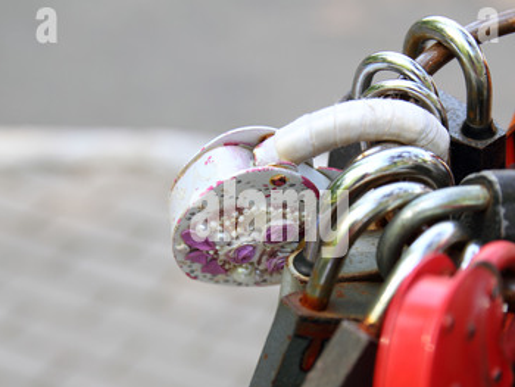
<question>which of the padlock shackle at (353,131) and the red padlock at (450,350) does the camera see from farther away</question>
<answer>The padlock shackle</answer>
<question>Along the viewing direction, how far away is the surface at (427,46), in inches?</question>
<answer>22 in</answer>
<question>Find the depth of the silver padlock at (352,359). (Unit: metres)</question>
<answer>0.39 m</answer>
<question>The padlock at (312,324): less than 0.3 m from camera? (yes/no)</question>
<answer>No</answer>
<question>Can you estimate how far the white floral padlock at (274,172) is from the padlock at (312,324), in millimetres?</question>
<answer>55 mm</answer>
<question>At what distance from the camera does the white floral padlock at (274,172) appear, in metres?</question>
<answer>0.46 m</answer>
